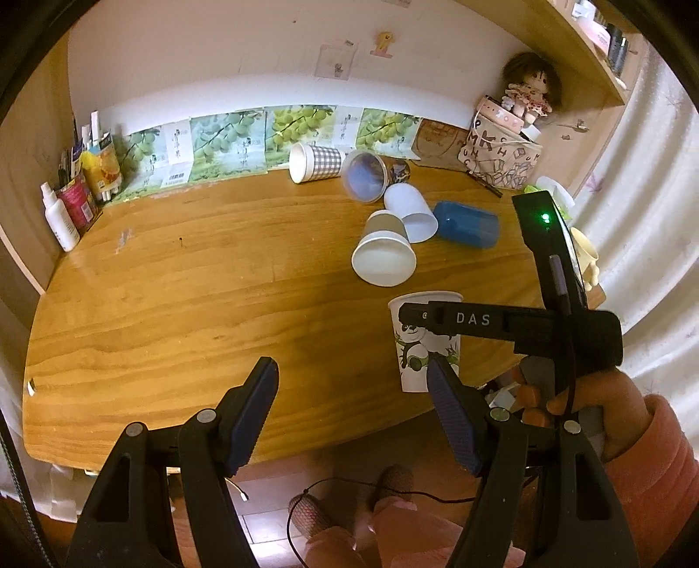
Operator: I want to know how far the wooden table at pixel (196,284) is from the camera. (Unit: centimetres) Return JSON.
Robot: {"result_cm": 28}
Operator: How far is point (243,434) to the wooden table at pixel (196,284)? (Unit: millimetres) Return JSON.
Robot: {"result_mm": 263}
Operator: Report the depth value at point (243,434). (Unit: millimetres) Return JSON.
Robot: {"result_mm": 68}
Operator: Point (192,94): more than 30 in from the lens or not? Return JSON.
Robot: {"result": false}
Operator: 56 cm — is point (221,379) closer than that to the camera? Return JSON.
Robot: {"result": true}
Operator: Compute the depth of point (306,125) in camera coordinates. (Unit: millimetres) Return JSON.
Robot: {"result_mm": 479}
